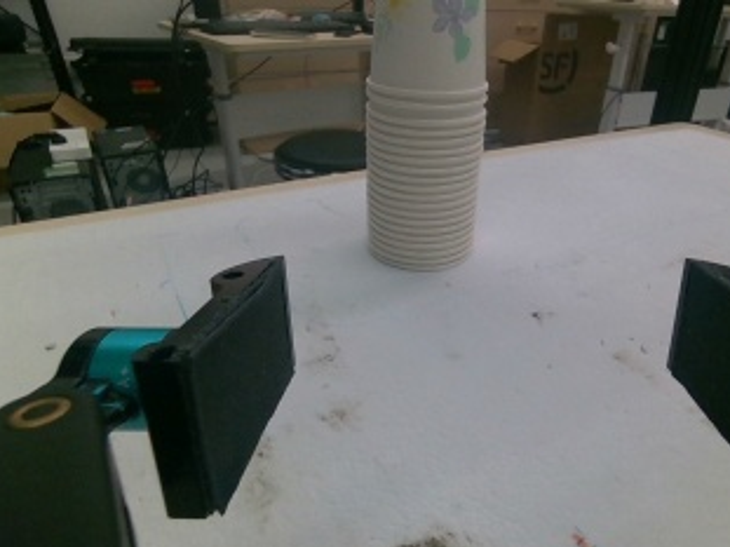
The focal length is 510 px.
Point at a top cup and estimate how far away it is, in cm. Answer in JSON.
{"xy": [428, 48], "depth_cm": 26.1}
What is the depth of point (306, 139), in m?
1.29
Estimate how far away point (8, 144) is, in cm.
186.2
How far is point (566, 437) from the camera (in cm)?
21.3
